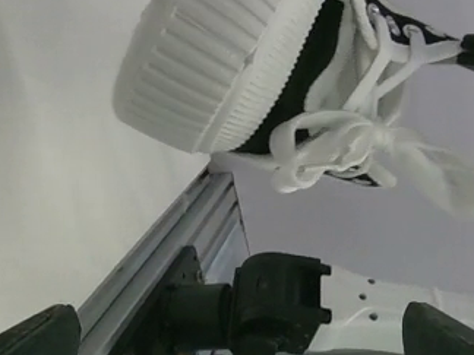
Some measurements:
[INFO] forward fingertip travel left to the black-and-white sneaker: 9 cm.
